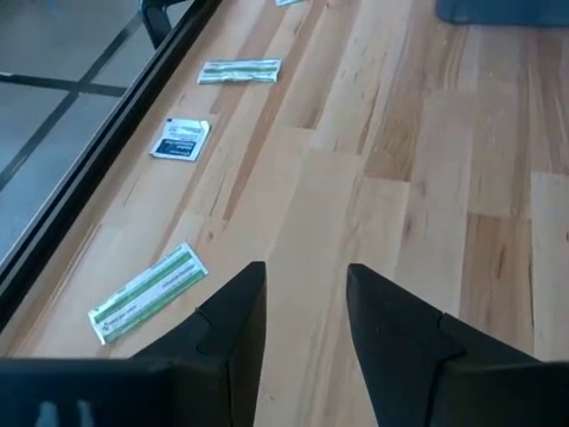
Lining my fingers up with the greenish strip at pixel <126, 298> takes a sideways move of 13 centimetres to the left.
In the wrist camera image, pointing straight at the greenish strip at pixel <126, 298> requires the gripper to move down.
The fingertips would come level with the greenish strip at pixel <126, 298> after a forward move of 16 centimetres.
